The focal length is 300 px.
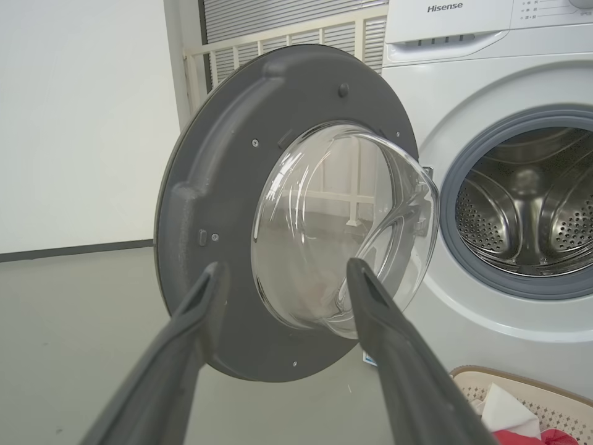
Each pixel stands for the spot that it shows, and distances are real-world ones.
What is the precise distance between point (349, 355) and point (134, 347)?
63.7cm

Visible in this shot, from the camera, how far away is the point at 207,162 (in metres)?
0.298

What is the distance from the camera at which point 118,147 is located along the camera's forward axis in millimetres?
1468

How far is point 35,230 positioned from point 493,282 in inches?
72.30

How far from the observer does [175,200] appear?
0.293 metres

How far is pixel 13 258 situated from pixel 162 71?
3.804 feet

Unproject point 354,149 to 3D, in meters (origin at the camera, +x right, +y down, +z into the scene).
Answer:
(0.078, -0.096, 0.405)

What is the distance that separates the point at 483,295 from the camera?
1.954 ft

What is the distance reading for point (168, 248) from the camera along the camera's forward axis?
0.965 ft

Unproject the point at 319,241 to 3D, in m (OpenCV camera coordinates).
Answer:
(0.029, 0.024, 0.372)

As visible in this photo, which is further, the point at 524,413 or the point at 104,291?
the point at 104,291

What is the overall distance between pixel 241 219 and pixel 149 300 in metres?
0.996

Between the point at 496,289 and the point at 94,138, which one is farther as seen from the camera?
the point at 94,138

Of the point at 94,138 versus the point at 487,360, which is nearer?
the point at 487,360

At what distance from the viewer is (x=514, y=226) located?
2.755 ft

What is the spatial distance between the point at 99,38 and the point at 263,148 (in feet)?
5.034

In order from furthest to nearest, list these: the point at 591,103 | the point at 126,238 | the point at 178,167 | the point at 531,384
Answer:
the point at 126,238 → the point at 531,384 → the point at 591,103 → the point at 178,167

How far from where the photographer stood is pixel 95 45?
4.459 ft

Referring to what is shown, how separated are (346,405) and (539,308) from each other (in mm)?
459

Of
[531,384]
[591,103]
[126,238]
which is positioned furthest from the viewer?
[126,238]

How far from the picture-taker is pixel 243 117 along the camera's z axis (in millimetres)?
308

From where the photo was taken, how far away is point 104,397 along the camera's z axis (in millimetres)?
694

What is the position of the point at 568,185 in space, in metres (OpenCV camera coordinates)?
(0.687, -0.094, 0.737)
